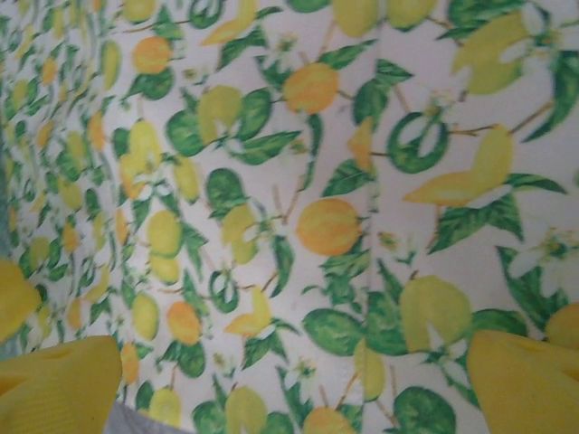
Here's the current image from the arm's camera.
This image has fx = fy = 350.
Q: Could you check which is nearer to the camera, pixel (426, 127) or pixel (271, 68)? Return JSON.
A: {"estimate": "pixel (426, 127)"}
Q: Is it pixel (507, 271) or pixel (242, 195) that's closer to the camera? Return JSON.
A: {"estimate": "pixel (507, 271)"}
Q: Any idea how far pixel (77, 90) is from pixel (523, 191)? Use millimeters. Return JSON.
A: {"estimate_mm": 281}
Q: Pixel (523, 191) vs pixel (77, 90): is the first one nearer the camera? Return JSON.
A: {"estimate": true}
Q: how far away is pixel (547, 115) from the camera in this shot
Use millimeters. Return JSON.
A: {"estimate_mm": 100}
